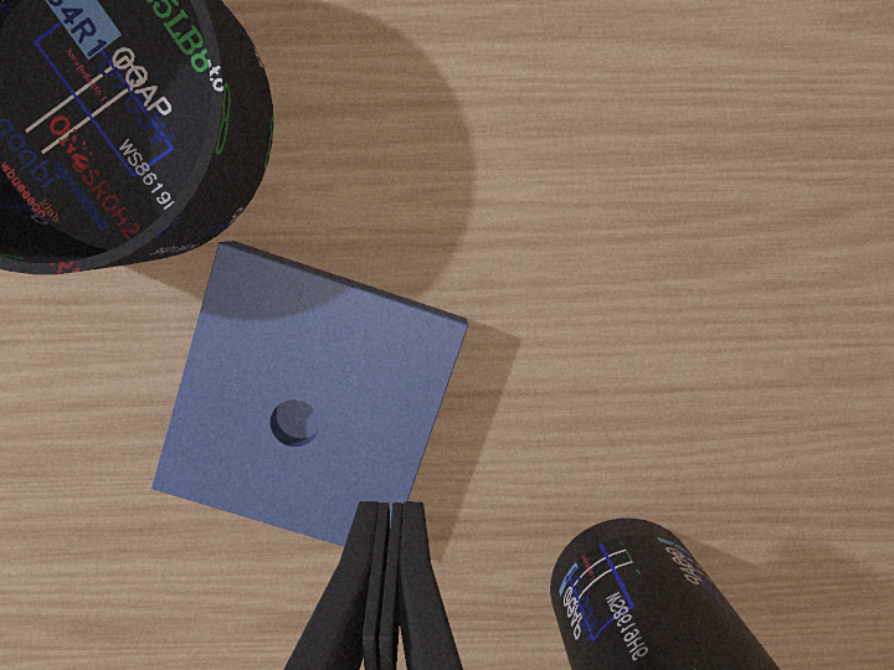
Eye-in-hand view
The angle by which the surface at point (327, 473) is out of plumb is 90°.
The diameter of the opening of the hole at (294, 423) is 1.8 cm.
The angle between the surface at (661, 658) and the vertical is 0°.
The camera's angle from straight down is 10°.
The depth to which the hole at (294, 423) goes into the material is 1.0 cm.
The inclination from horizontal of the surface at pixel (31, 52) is 0°.
